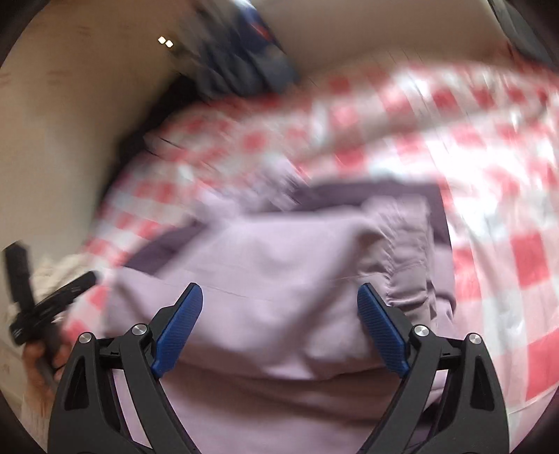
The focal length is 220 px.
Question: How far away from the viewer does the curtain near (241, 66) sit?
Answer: The curtain near (241, 66) sits 570 mm from the camera.

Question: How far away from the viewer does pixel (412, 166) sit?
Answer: Pixel (412, 166) sits 270 mm from the camera.

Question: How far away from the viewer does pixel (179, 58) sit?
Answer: Pixel (179, 58) sits 600 mm from the camera.

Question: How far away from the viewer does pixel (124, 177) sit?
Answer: Pixel (124, 177) sits 536 mm from the camera.

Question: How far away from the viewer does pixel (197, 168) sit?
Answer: Pixel (197, 168) sits 528 mm from the camera.

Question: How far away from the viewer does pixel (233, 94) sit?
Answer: Pixel (233, 94) sits 646 mm from the camera.

